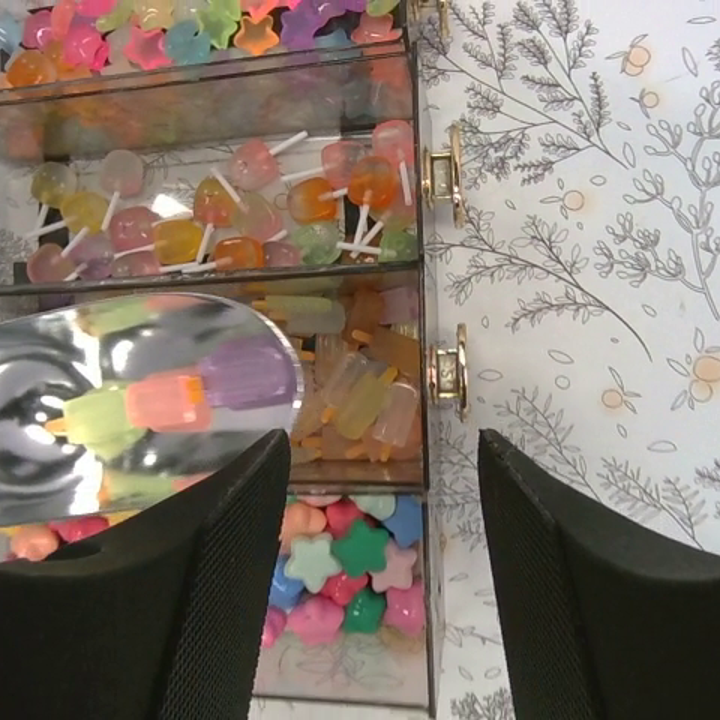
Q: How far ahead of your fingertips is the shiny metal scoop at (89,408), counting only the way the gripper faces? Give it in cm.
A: 2 centimetres
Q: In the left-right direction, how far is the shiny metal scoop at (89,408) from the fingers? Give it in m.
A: Left 0.09 metres
